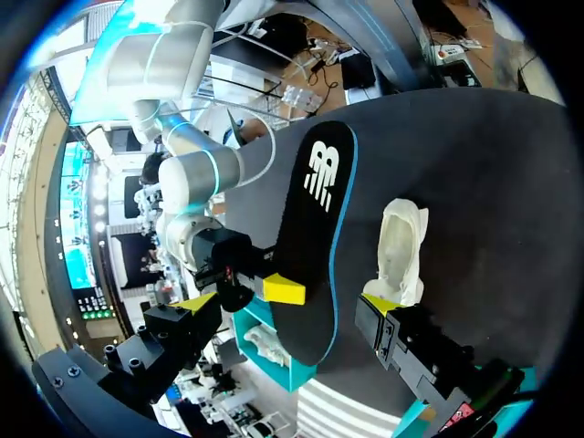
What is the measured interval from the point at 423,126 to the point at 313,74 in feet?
5.220

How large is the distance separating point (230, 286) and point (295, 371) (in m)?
0.493

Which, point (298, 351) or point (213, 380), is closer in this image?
point (298, 351)

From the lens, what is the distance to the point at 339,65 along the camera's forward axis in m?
1.184

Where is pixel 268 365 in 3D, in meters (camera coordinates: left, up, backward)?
(0.090, -0.593, -0.646)

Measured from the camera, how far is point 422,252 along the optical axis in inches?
13.63

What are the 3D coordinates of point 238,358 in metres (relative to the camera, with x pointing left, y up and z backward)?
(0.526, -1.375, -1.574)

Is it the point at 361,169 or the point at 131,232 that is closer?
the point at 361,169

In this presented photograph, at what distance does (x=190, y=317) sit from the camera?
70 millimetres

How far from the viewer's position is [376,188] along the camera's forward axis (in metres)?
0.419

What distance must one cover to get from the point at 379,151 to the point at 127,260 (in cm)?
647.6

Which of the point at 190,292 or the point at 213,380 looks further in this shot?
the point at 213,380

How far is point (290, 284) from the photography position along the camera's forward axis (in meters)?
0.175

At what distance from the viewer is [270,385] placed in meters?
2.424

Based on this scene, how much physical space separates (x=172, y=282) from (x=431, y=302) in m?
3.516

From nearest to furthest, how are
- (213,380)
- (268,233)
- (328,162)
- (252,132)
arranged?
(328,162)
(268,233)
(252,132)
(213,380)

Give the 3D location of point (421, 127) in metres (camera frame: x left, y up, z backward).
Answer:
(-0.289, 0.213, -0.315)

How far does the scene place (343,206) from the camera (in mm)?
144

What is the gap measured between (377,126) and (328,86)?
4.274 ft

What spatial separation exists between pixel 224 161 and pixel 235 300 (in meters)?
0.253

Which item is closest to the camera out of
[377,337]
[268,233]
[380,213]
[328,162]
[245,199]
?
[377,337]

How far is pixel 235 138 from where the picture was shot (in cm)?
97.4

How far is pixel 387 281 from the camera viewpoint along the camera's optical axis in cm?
32.0
